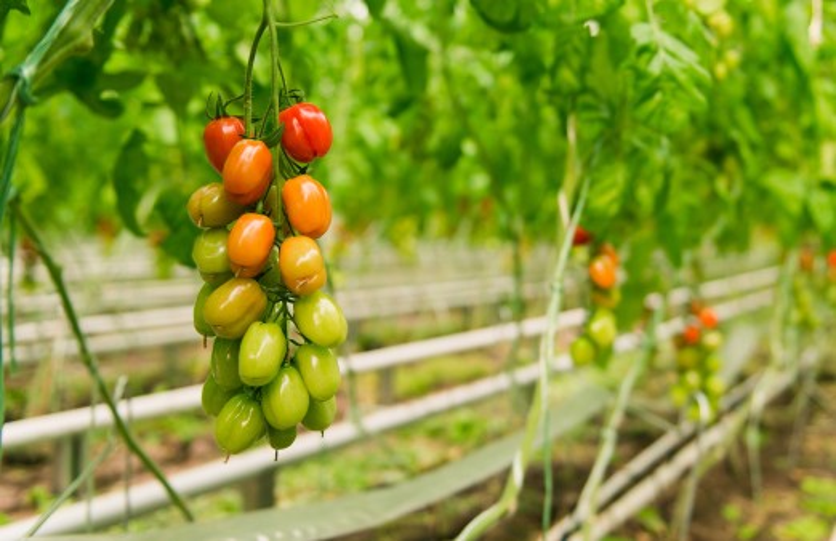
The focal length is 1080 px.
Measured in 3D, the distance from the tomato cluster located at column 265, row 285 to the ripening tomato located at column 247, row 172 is 9 centimetres.
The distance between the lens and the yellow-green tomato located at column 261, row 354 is 65 centimetres.
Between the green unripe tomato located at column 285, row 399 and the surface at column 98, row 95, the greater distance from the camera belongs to the surface at column 98, row 95.
